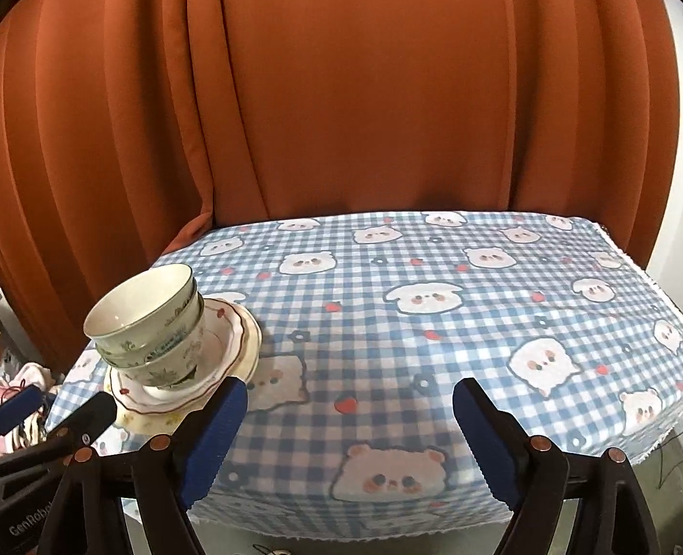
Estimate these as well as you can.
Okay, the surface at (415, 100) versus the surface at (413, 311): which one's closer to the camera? The surface at (413, 311).
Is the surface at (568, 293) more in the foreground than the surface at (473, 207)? Yep.
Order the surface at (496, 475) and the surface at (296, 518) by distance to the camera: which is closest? The surface at (496, 475).
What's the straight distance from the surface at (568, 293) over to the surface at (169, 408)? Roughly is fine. Roughly 23 inches.
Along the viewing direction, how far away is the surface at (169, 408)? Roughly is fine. Roughly 9 inches.
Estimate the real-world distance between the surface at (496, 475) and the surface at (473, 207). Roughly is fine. Roughly 28 inches.
